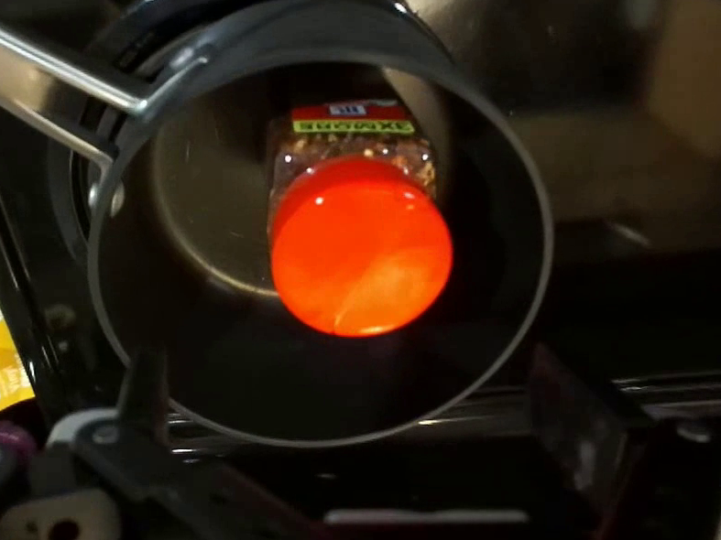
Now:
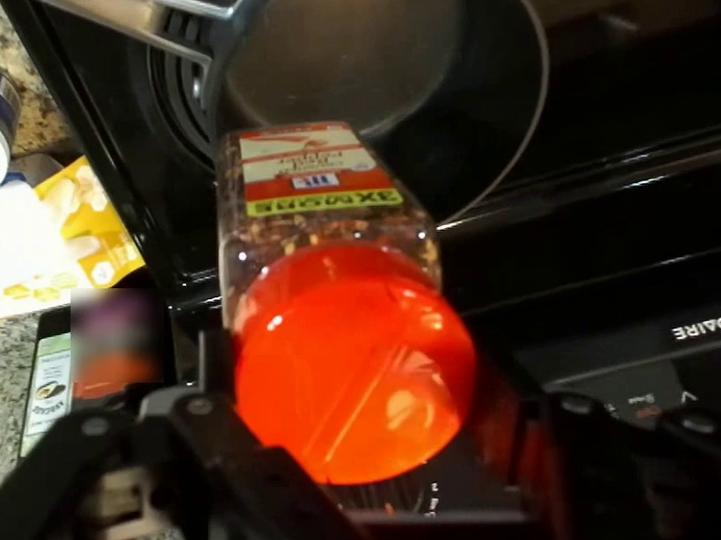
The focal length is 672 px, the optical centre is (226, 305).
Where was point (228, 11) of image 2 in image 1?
[141, 103]
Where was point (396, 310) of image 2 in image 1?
moved
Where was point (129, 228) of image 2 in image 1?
[20, 349]
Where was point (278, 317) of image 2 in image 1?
moved
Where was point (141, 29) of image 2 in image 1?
[22, 105]
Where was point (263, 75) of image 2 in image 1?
[204, 203]
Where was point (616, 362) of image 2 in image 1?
out of view
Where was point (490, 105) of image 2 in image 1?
[468, 294]
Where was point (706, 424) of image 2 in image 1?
on the gripper
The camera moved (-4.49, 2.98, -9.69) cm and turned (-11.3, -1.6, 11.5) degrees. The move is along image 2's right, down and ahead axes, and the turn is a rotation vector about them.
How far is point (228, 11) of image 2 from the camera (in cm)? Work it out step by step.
Same point in image 1: (141, 103)
Lens distortion: small
Corrected for the turn = (141, 103) rotated by (11.3, 1.6, -11.5) degrees = (98, -29)
Shift in x = 98 - 228 = -130 px
Pixels from centre = 98 - 226 = -128 px
Depth = (focal length * move right - pixels from centre * move ahead) / shift = (672 * (-4.49) - (-128) * (-9.69)) / (-130) = (-3017.28 - 1240.32) / (-130) = -4257.6 / (-130) = 32.8 cm
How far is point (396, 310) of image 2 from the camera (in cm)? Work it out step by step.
Same point in image 1: it moved, so can't triangulate
Estimated depth ~ 14.5 cm
